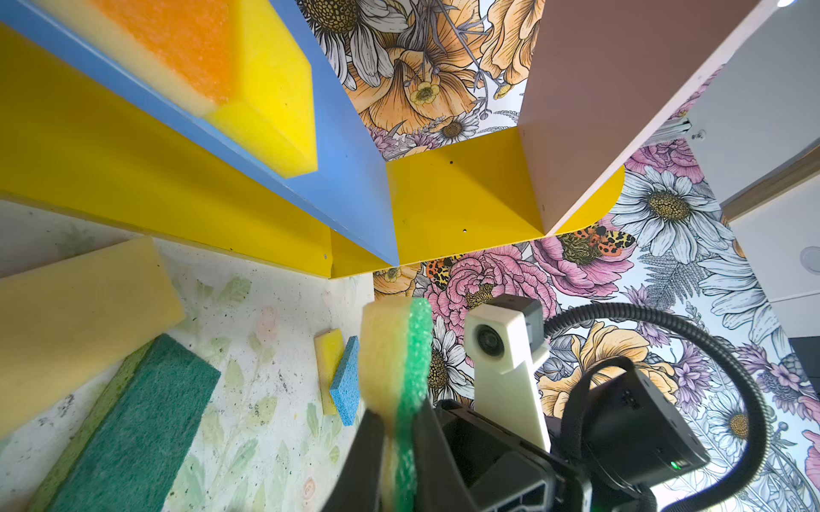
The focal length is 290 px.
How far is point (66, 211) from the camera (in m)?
0.193
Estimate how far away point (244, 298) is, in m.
0.341
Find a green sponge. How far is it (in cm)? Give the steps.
Location: (115, 470)
Edges: (87, 416), (175, 475)
Apparent span = √((175 - 87)² + (475 - 416)²) = 106 px
Physical span ≈ 7.3 cm
Depth = focal length × physical span / apparent span = 290 × 7.3 / 106 = 20.0 cm
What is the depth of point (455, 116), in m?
0.715
